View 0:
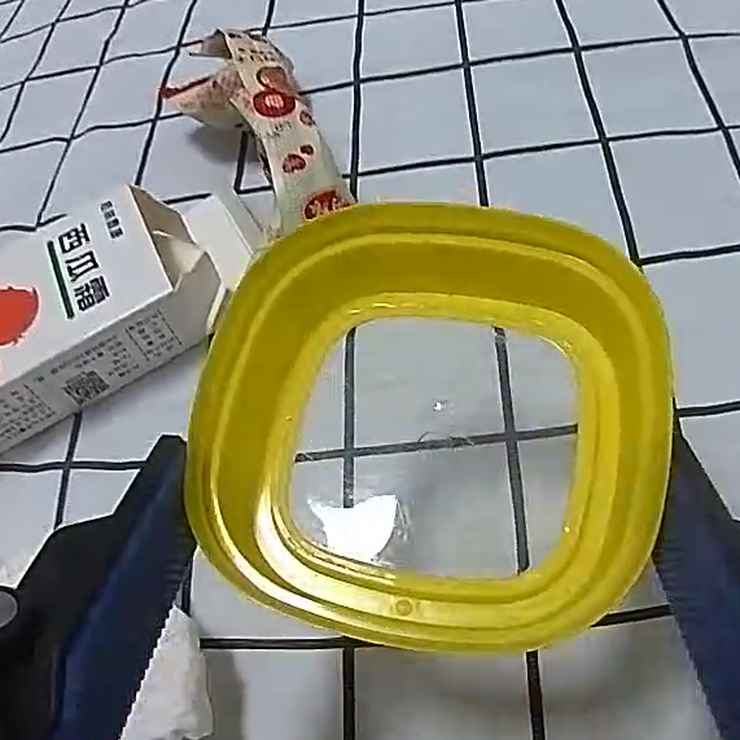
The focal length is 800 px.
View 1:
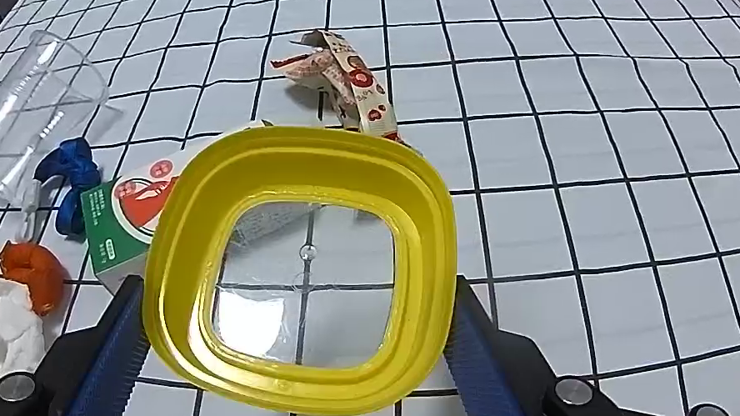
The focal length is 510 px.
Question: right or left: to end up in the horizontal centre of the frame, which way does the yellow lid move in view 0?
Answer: Left

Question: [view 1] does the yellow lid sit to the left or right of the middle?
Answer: Left

